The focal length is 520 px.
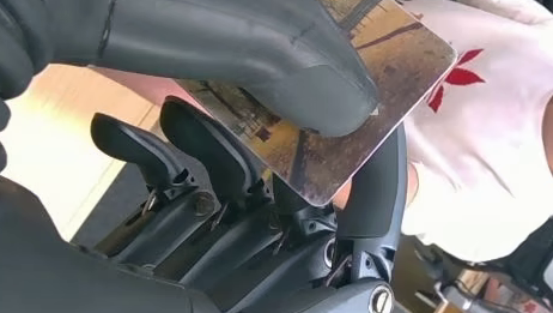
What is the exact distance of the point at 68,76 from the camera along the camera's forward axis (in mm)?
525

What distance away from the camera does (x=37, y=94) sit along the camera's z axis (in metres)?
0.52

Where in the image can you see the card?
(376, 52)

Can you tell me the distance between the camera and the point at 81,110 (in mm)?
550

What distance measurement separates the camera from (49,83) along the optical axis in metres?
0.52
